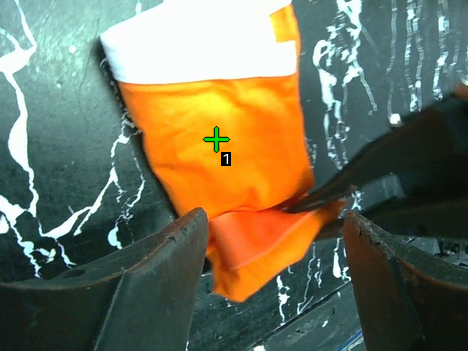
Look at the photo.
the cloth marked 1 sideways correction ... left by 3.1 centimetres
